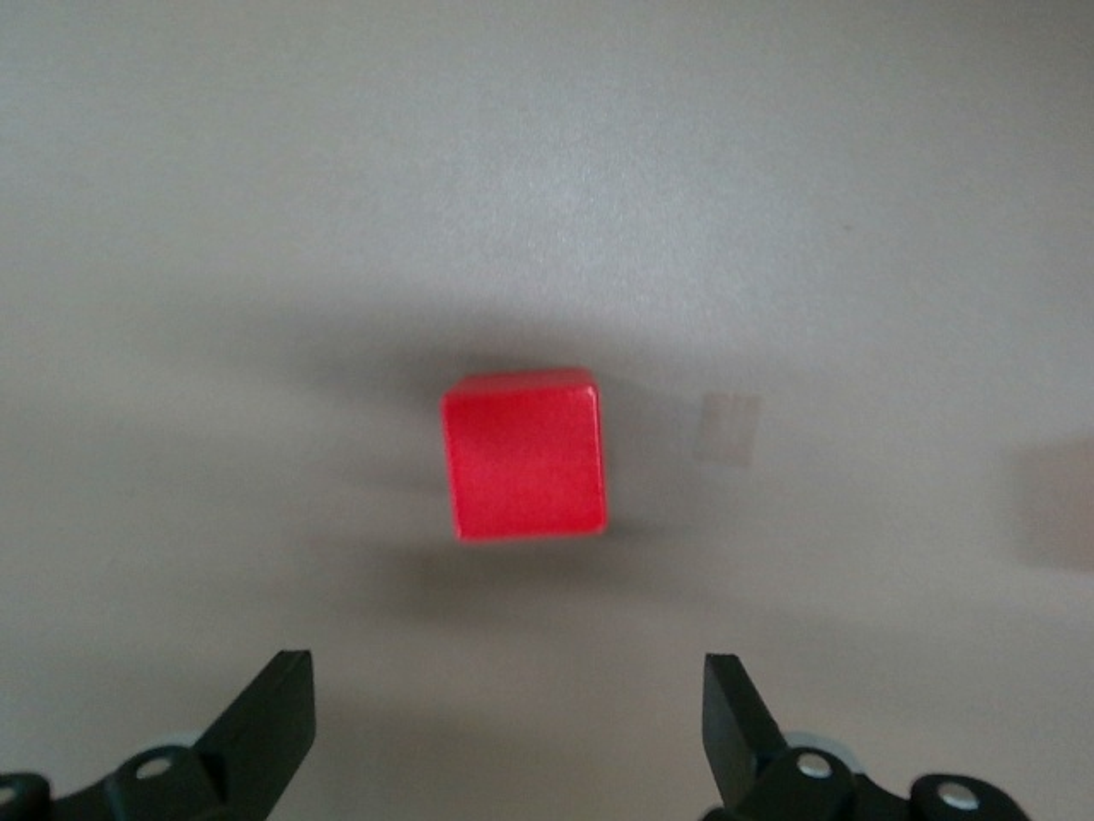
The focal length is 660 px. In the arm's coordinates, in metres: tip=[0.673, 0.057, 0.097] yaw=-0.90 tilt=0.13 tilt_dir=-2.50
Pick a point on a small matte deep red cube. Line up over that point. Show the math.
Small matte deep red cube: at (522, 431)
Where the gripper would land: (527, 512)
Gap right in the picture ≈ 0.001 m
Gap up in the picture ≈ 0.045 m
Picture right, in the arm's axes = (cos(yaw), sin(yaw)) = (cos(-0.90), sin(-0.90)) = (0.622, -0.783)
Picture up, in the arm's axes = (-sin(yaw), cos(yaw)) = (0.783, 0.622)
Move = gap right × picture right + gap up × picture up = 0.001 × (0.622, -0.783) + 0.045 × (0.783, 0.622) = (0.036, 0.027) m
Goal = tip + move = (0.673, 0.057) + (0.036, 0.027) = (0.709, 0.084) m
Length of the move = √(0.036² + 0.027²) = 0.045 m
Lined up before moving (within 0.02 m)? 0.045 ≥ 0.02, so no
